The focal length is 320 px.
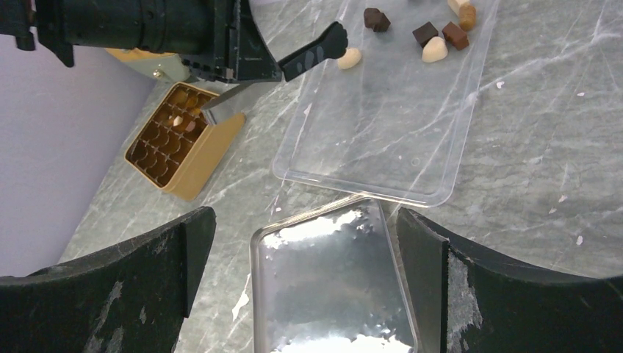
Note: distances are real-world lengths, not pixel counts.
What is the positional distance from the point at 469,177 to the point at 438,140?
5.8 centimetres

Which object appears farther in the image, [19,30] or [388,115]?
[388,115]

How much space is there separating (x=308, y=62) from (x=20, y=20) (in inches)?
10.44

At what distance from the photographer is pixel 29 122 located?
24.19 inches

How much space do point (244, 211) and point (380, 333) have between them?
25.4 centimetres

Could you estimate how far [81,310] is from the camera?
0.216 feet

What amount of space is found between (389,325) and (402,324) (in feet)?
0.04

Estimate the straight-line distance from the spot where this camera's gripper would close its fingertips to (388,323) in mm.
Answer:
225

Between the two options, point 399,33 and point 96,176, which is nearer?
point 399,33

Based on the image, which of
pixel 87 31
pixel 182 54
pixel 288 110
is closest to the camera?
pixel 87 31

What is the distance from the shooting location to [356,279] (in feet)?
1.15

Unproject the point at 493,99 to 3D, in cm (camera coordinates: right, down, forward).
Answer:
(20.3, -8.7, 36.4)

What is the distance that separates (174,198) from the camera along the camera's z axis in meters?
0.56

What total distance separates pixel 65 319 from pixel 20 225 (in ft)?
2.54

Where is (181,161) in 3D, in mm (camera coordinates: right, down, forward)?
(-225, -22, 525)

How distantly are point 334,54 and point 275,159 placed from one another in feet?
0.57

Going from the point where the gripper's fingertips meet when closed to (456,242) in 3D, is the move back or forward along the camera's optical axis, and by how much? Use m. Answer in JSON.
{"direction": "back", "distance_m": 0.051}

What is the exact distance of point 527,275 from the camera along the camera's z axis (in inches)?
2.65

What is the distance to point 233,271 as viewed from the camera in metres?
0.44

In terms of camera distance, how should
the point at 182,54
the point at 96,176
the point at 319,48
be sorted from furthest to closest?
1. the point at 96,176
2. the point at 319,48
3. the point at 182,54

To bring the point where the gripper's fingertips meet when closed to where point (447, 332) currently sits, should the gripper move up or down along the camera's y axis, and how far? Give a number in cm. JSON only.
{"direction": "down", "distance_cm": 2.7}

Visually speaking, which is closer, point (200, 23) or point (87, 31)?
point (87, 31)

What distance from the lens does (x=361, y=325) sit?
0.33m

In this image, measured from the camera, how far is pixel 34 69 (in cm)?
61.2

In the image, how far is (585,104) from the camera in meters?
0.32

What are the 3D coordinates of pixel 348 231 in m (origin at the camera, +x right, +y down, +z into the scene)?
(0.037, 0.067, 0.379)

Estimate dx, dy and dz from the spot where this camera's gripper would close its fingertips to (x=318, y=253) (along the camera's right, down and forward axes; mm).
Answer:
(7, 76, 236)
